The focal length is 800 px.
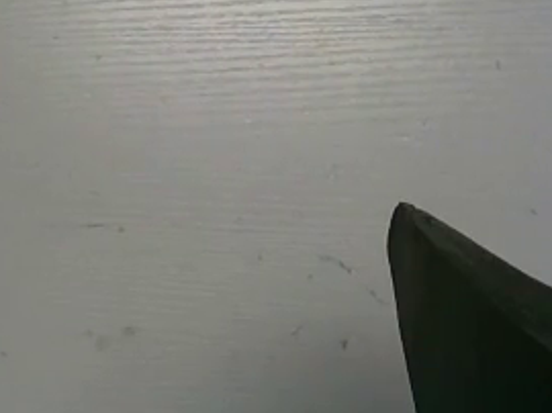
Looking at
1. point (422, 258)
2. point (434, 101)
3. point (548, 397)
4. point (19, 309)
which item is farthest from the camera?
point (19, 309)

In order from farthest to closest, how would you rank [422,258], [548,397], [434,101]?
[434,101] > [422,258] > [548,397]

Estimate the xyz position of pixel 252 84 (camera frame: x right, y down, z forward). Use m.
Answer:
(-0.011, -0.057, 0.370)

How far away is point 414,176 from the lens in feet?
1.20

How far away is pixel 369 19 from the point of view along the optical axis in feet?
1.19

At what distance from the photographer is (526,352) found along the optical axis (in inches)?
3.71

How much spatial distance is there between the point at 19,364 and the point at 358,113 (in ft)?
0.67

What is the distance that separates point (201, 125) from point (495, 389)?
283mm

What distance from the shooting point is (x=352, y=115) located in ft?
1.21

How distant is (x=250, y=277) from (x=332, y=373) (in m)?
0.06

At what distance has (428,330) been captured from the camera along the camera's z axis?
0.433 ft

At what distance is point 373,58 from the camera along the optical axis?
1.196ft

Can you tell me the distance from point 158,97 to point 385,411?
178mm

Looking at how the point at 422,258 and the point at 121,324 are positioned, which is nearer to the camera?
the point at 422,258

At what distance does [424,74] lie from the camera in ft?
1.19

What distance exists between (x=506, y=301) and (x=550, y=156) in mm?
275

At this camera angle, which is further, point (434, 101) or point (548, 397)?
point (434, 101)

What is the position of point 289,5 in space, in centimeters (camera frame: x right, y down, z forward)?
(0.6, -9.3, 36.6)

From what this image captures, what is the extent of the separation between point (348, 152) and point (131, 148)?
0.334 feet

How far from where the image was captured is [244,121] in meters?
0.37

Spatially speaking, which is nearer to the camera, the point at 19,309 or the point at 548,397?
the point at 548,397

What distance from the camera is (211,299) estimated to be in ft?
1.24

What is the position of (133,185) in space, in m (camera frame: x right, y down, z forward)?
(-0.068, -0.010, 0.379)
